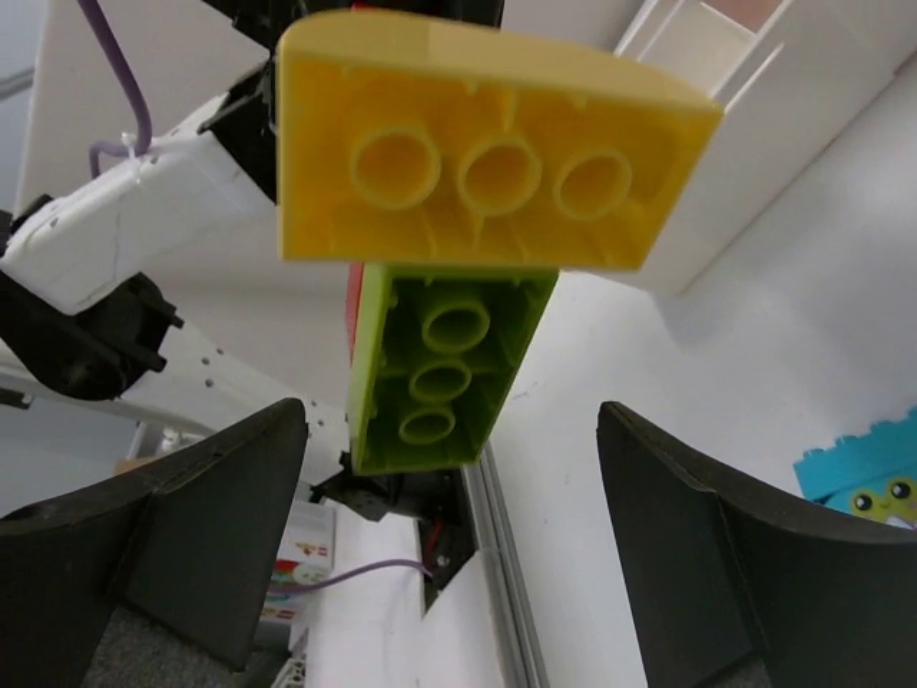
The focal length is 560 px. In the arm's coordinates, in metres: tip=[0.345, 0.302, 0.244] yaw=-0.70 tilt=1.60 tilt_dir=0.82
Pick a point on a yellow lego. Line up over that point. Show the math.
Yellow lego: pixel (444, 142)
Going straight down, the gripper lands at: (909, 582)
Error right in the image ≈ 0.073 m, ignoring height (the point only appears left of the landing spot because of the viewpoint)
Error up in the image ≈ -0.017 m, ignoring height (the point only appears above the landing spot because of the viewpoint)
Image right, in the arm's axes = (cos(yaw), sin(yaw)) = (cos(-0.70), sin(-0.70)) = (0.765, -0.644)
Image up, in the arm's axes = (-sin(yaw), cos(yaw)) = (0.644, 0.765)
Move = error right × image right + error up × image up = 0.073 × (0.765, -0.644) + (-0.017) × (0.644, 0.765) = (0.045, -0.060) m
New position = tip + move = (0.345, 0.302) + (0.045, -0.060) = (0.390, 0.242) m
Length of the move = √(0.045² + (-0.060)²) = 0.075 m
Already lined up (within 0.02 m)? 0.075 ≥ 0.02, so no
